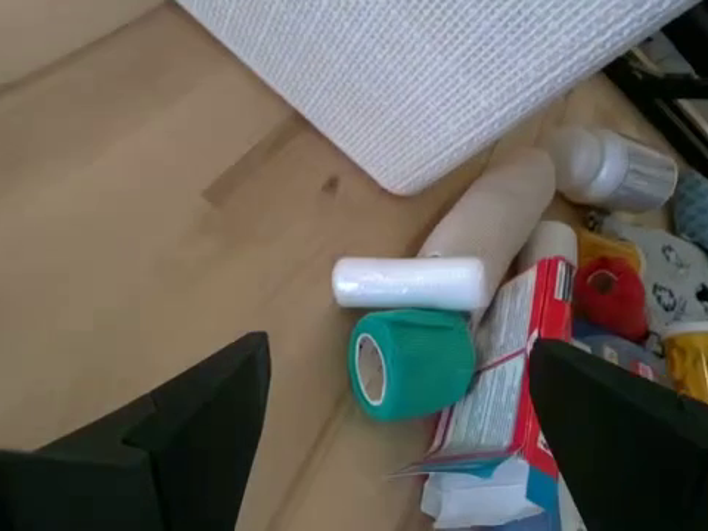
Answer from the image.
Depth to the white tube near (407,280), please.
23.5 cm
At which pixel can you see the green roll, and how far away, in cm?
(413,366), 21.7 cm
